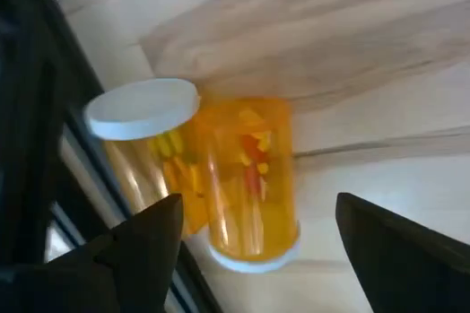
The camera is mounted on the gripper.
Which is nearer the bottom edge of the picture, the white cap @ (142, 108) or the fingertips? the fingertips
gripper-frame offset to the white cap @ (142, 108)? 5.0 cm to the left, 3.2 cm up, 2.6 cm forward
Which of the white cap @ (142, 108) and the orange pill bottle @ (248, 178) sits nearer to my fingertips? the orange pill bottle
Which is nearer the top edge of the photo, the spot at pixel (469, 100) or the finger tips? the spot at pixel (469, 100)
